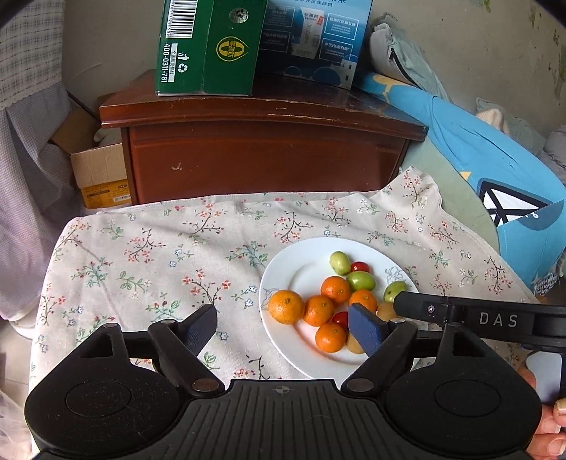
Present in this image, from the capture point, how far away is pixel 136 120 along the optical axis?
0.244m

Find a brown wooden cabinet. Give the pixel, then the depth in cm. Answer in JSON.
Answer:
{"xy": [262, 156], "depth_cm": 34.9}

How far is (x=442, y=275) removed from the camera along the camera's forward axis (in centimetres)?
36.1

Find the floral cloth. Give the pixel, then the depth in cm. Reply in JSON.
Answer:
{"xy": [149, 255], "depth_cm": 29.5}

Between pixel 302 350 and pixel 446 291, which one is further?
pixel 446 291

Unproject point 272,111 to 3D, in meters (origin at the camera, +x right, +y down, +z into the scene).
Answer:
(-0.013, -0.159, 0.291)

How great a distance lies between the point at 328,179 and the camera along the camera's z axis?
417 mm

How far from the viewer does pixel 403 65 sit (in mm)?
383

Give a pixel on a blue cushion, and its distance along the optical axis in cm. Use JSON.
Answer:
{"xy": [495, 166], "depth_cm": 26.8}

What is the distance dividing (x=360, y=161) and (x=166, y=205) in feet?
1.015

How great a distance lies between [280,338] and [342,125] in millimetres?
282

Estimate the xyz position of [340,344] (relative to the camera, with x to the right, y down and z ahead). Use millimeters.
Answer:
(54, 95, 233)

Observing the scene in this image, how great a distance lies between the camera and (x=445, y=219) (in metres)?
0.342

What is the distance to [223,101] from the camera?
0.863ft

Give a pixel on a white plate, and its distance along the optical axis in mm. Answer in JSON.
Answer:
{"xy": [301, 269], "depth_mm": 313}

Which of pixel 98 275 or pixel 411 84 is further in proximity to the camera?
pixel 411 84

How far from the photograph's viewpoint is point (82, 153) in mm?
352

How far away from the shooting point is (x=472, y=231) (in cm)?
30.7

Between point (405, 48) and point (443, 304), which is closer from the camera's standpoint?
point (443, 304)

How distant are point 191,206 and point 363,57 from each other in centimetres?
52.8

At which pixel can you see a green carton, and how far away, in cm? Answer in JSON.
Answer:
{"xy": [209, 46], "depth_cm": 21.7}

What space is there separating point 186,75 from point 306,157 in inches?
8.12

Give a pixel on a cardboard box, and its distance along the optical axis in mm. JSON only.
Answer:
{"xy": [99, 173], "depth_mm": 386}
